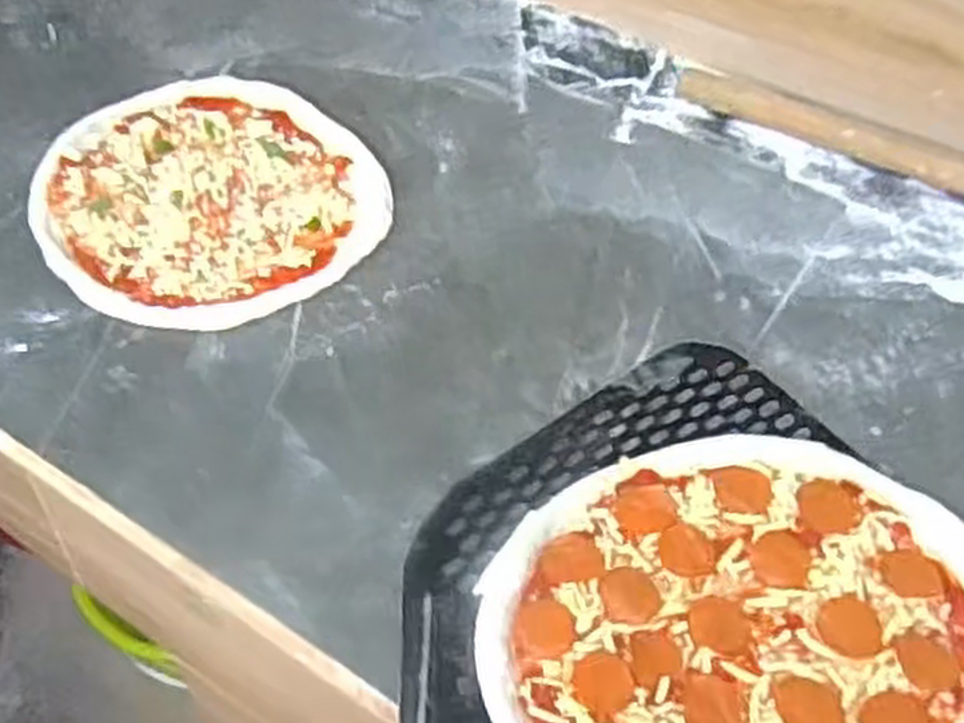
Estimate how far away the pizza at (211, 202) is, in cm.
93.9
